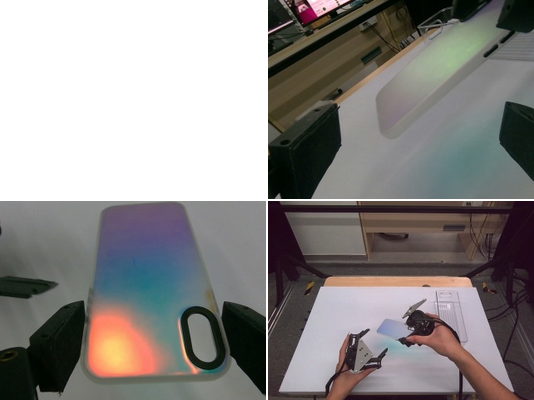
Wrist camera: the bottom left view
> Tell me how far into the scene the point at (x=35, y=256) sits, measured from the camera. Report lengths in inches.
Estimated at 10.0 in.
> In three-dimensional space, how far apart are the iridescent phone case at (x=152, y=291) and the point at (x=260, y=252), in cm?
Just about 22.2 cm.
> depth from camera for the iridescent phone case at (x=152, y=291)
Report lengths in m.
It's 0.091 m away.
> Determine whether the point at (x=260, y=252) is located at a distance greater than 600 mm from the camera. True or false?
false
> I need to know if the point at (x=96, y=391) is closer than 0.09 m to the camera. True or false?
false
